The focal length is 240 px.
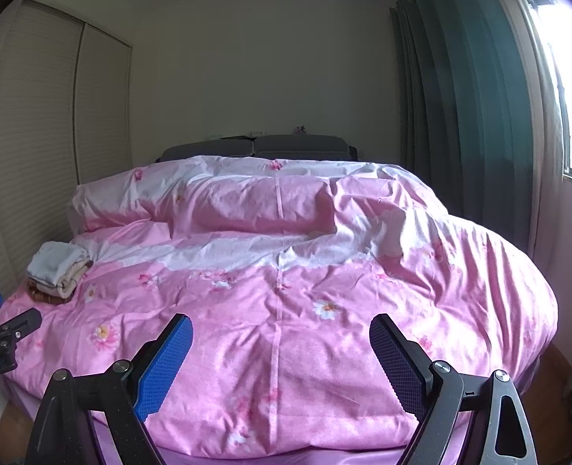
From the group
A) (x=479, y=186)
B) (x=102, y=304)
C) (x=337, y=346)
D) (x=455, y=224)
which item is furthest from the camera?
(x=479, y=186)

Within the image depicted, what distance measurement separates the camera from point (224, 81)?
2.109 metres

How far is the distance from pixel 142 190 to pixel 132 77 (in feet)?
7.381

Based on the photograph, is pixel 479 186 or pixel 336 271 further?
pixel 479 186

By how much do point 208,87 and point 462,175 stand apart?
2451 mm

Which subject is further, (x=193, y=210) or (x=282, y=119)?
(x=282, y=119)

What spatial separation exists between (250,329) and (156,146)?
2.521 metres

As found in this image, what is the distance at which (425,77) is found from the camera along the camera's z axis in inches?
63.54

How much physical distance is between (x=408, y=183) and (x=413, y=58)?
1917mm

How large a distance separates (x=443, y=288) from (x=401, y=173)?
49.9 centimetres

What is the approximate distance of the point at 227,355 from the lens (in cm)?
36.3

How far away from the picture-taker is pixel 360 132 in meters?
2.352

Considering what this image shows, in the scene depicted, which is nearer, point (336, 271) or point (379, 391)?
point (379, 391)

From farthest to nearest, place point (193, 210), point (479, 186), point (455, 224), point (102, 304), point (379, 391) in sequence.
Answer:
point (479, 186) > point (193, 210) > point (455, 224) > point (102, 304) > point (379, 391)

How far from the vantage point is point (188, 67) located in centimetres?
200.7

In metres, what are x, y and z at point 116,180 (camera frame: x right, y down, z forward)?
(-0.724, -0.237, 0.848)

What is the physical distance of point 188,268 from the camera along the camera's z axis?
0.607m

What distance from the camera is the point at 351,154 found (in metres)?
2.228

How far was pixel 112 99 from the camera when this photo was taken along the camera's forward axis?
168.8cm

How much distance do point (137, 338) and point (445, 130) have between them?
2302 mm

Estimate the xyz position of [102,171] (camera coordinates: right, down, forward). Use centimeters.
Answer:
(-167.9, -59.4, 173.4)

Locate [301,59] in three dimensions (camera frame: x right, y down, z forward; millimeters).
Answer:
(166, -1817, 2074)

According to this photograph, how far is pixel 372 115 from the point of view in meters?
2.289
